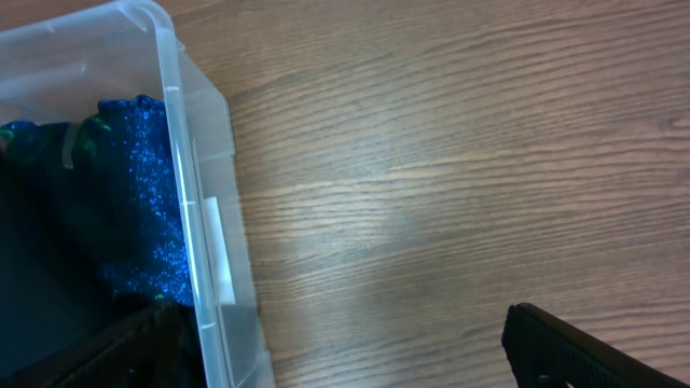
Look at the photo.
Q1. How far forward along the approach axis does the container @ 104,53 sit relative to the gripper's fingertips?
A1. 23.3 centimeters

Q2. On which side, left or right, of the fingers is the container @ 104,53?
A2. Left

